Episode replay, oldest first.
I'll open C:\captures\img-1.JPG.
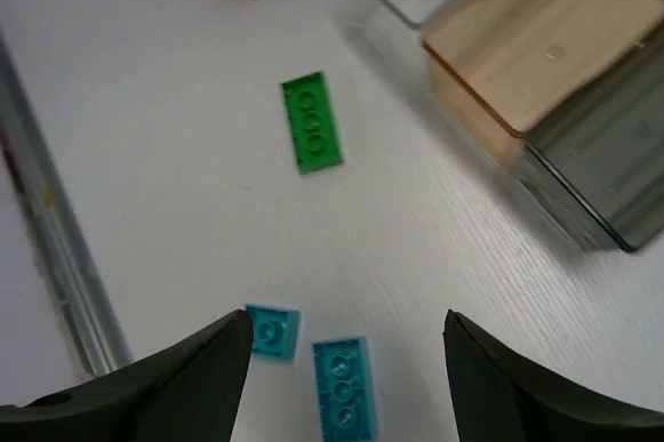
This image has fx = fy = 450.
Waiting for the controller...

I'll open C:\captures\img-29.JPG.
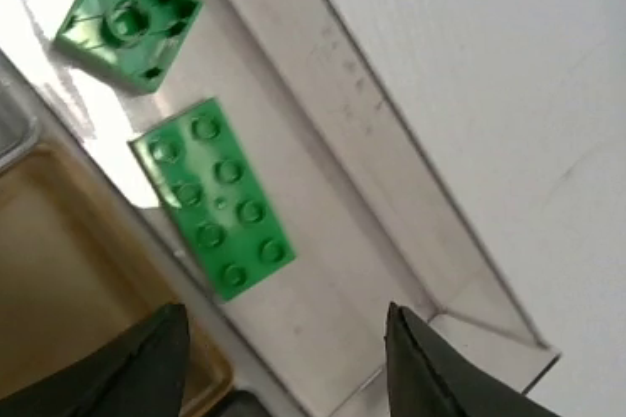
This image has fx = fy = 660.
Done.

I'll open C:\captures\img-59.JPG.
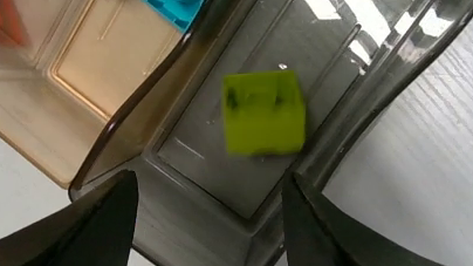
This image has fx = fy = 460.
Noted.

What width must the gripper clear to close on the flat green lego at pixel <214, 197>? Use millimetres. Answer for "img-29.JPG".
32
